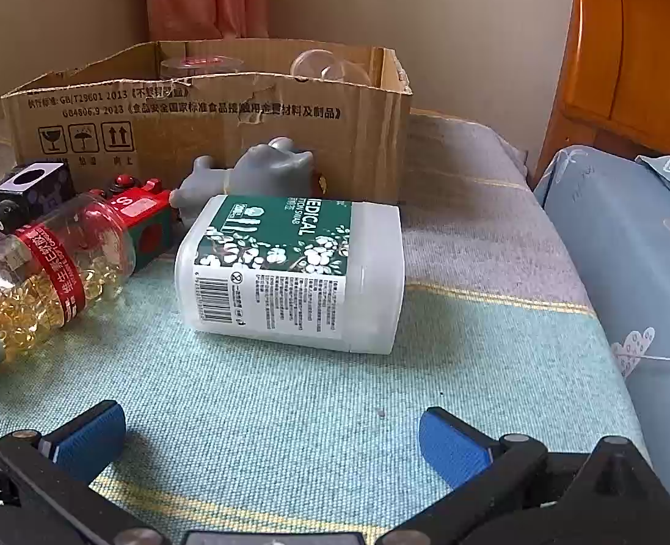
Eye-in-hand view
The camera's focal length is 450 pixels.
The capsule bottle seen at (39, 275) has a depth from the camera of 14.7 cm.
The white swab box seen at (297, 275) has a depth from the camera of 15.2 cm.
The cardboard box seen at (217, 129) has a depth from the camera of 22.9 cm.
